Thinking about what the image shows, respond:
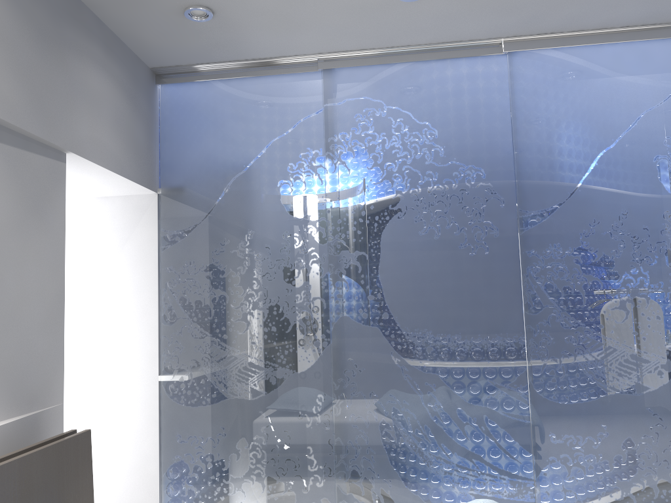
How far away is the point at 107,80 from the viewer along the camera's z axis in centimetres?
296

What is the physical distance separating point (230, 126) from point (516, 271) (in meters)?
1.87

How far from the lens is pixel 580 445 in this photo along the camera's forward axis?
3.06m

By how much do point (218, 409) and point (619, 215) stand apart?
249 centimetres

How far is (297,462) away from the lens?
3285 mm

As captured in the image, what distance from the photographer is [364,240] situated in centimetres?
333

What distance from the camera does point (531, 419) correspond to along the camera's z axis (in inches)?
122

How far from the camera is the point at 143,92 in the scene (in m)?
3.41

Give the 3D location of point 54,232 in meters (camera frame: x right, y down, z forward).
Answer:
(-1.21, -0.08, 2.49)

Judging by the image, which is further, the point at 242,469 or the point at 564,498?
the point at 242,469

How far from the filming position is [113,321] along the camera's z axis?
352cm

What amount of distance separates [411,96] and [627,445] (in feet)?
7.28

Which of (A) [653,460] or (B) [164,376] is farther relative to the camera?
(B) [164,376]

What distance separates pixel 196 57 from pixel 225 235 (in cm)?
105

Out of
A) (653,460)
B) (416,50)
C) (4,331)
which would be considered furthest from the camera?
(416,50)

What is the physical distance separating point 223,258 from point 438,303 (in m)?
1.28

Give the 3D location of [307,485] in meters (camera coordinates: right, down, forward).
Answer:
(-0.16, 1.32, 3.27)

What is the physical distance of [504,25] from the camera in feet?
10.3

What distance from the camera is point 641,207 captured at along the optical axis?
3.13m

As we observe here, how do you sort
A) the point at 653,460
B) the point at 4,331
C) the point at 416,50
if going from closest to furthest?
the point at 4,331 < the point at 653,460 < the point at 416,50

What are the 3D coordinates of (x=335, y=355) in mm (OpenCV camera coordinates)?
(2, 591, 3287)

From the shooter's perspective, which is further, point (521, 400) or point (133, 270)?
point (133, 270)

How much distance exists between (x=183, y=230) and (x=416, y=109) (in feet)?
5.09
